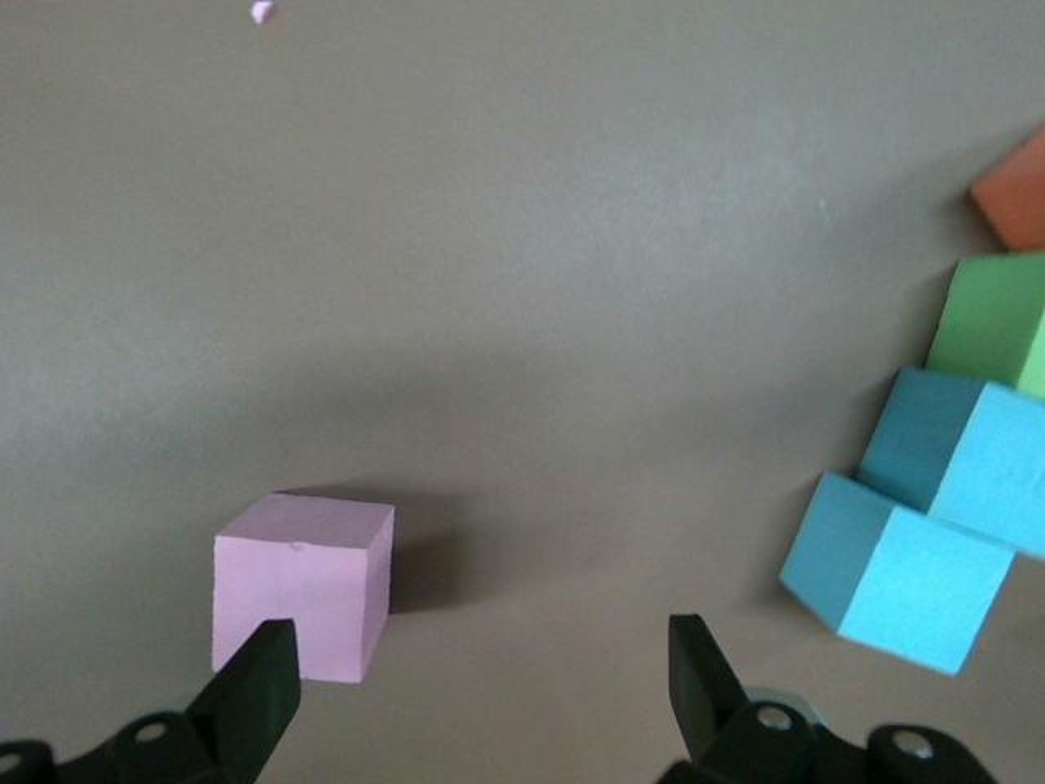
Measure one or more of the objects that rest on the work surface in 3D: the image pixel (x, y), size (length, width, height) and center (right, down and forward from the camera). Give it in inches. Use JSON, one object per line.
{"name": "blue foam cube", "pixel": [885, 575], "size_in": [2.6, 2.4, 2.2], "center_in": [6.7, 3.2, 11.6]}

